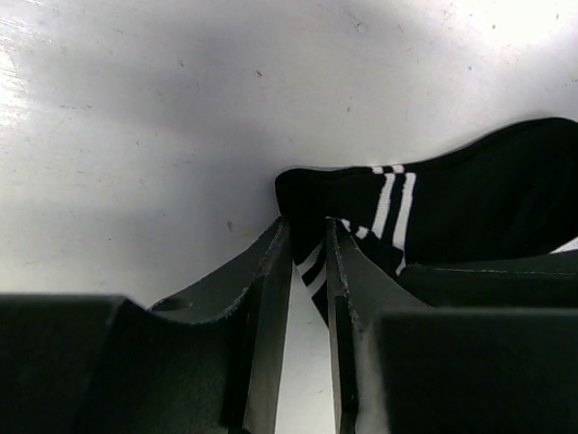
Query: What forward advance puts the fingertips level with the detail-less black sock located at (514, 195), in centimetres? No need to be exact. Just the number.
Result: 4
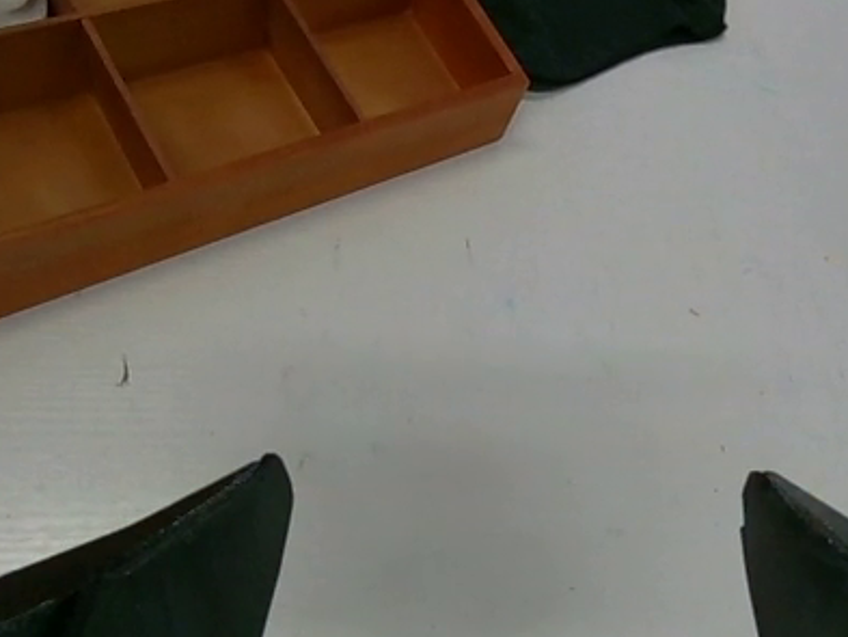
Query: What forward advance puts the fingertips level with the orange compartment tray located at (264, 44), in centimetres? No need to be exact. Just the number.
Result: 31
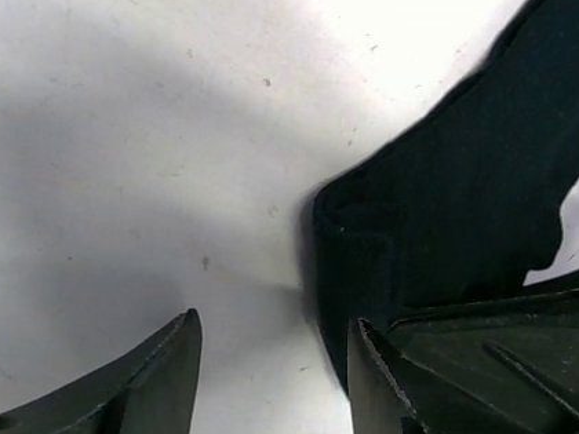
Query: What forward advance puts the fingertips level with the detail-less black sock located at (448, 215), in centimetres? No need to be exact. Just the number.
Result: 6
